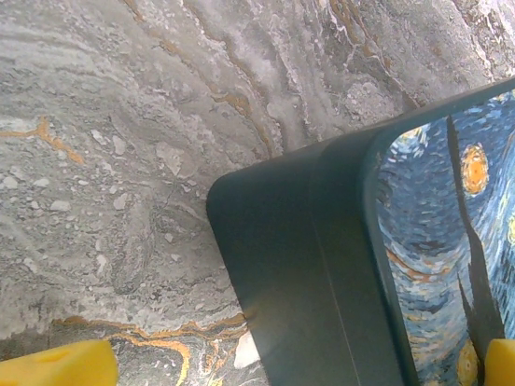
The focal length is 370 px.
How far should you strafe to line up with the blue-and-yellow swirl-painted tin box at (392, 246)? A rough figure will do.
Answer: Right: 2 cm.
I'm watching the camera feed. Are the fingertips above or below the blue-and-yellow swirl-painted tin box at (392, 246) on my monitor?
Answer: Below.
